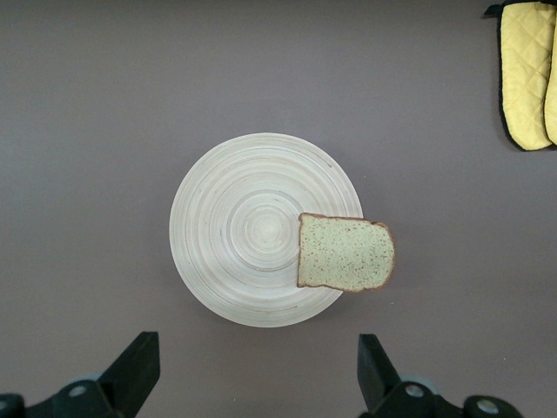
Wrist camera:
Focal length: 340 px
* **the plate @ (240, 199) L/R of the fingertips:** left
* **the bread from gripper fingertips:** 35.1 cm
